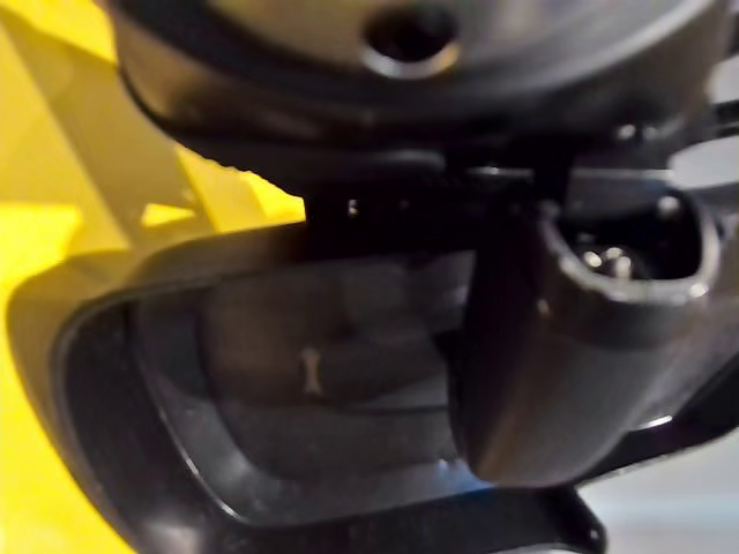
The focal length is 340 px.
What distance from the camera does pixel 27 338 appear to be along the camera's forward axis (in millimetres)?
78

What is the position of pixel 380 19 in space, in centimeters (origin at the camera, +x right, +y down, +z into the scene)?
(-0.1, -3.3, 4.1)

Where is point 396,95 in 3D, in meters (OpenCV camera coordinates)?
(0.001, -0.027, 0.045)

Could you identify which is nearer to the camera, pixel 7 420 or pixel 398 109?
pixel 398 109

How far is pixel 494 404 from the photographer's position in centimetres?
6.6

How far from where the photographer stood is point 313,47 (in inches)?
1.66

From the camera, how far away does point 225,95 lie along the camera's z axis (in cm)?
4.4

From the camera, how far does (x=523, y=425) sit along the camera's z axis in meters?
0.064

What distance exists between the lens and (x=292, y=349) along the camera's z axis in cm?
10.9

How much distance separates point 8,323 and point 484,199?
0.366ft

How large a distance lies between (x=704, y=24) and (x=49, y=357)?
129mm

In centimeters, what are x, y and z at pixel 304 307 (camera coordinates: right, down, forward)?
(-2.4, 0.3, 10.0)

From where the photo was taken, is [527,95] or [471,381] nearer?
[527,95]

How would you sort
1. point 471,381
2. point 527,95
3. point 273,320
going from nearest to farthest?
point 527,95 < point 471,381 < point 273,320

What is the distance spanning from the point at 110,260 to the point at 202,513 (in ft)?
0.299

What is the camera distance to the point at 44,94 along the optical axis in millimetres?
96

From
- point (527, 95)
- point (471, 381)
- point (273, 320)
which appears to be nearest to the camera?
point (527, 95)

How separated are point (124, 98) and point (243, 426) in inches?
4.90

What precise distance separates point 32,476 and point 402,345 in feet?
0.347

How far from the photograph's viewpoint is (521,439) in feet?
0.219

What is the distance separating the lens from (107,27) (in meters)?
0.116
